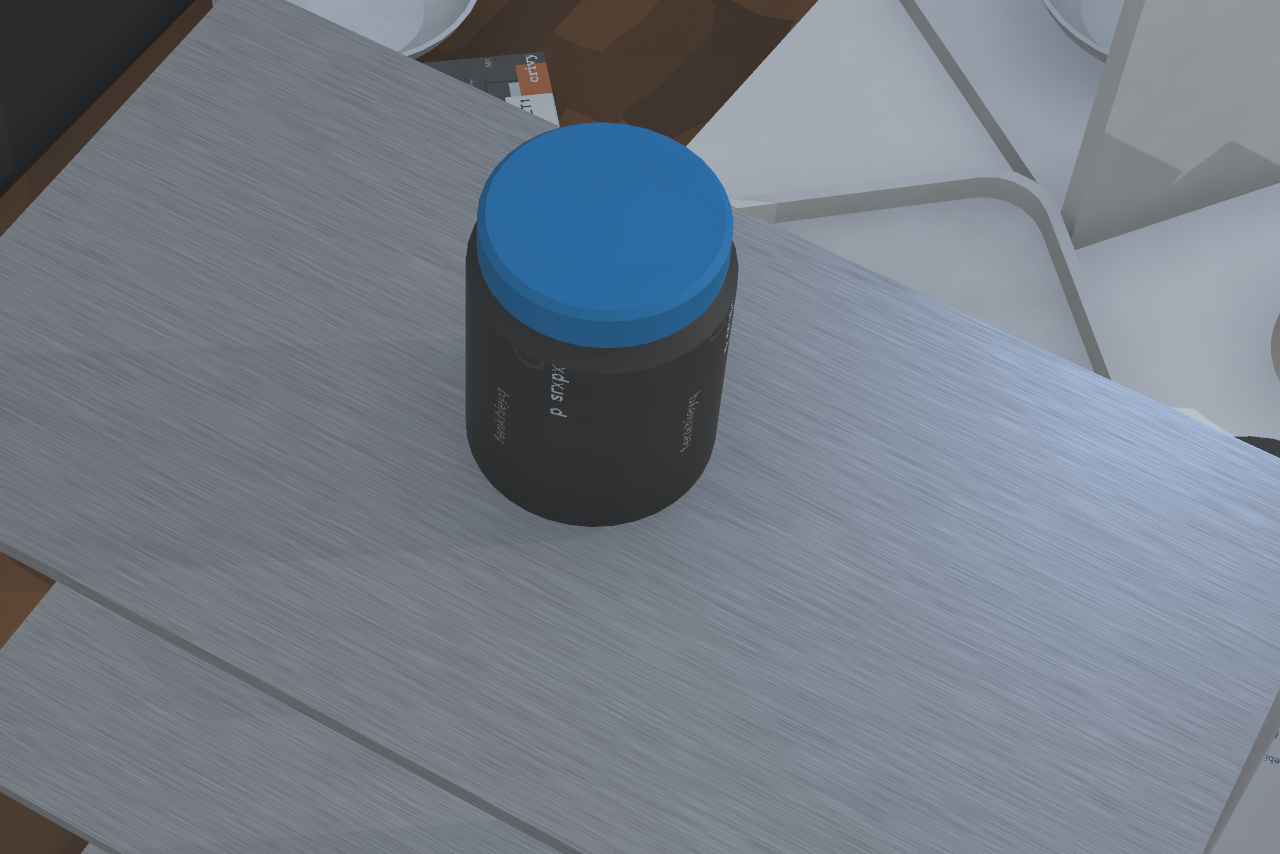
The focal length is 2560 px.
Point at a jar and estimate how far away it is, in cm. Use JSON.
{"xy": [598, 323], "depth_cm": 63.0}
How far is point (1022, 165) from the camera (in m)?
1.263
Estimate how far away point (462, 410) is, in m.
0.729
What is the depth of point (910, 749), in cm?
67.5
